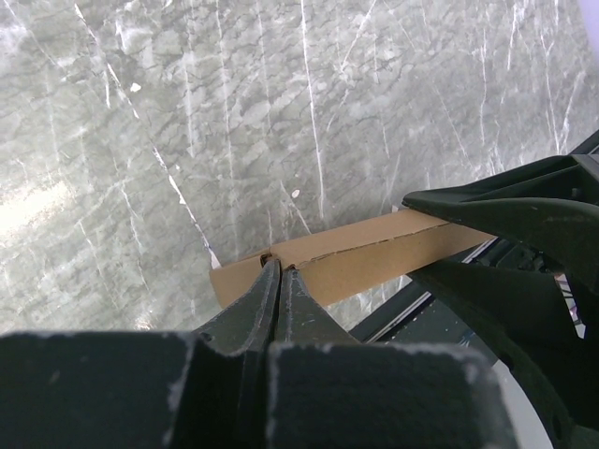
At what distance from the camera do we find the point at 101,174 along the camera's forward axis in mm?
246

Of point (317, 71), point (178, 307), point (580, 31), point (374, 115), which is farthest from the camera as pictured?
point (580, 31)

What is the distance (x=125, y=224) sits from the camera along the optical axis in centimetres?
25.3

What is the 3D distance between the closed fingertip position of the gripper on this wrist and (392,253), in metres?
0.056

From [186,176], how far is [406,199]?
0.525ft

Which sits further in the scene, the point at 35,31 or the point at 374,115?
the point at 374,115

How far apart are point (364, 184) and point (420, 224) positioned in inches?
6.63

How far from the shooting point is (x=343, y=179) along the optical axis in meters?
0.330

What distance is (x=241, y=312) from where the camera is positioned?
9.2cm

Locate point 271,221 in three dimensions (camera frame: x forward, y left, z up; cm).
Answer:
(30.0, 2.2, 0.5)

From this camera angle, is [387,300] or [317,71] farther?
[387,300]

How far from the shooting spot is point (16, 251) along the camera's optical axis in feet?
0.740

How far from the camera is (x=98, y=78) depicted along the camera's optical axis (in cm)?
24.5

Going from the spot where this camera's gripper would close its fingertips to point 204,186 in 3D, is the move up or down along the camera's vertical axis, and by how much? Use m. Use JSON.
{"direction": "up", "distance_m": 0.048}

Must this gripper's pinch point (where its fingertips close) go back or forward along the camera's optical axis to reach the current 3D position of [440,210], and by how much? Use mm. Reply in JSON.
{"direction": "forward", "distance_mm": 23}

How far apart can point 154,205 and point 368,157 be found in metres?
0.192

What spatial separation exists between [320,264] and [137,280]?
159 mm

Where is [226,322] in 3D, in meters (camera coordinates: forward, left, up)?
(0.086, 0.017, -0.022)

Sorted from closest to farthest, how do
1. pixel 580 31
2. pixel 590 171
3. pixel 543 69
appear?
1. pixel 590 171
2. pixel 543 69
3. pixel 580 31

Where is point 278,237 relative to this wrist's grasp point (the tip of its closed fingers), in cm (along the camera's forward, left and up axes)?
(15.3, 1.0, 0.9)

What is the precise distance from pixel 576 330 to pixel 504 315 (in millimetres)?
25

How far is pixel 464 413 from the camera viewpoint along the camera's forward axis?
0.030m

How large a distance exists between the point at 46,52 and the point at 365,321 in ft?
1.053

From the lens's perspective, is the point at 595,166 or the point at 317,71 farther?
the point at 317,71

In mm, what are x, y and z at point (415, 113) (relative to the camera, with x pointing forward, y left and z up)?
(367, -117, 114)

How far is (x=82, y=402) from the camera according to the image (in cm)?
3.1

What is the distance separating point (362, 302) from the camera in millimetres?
339
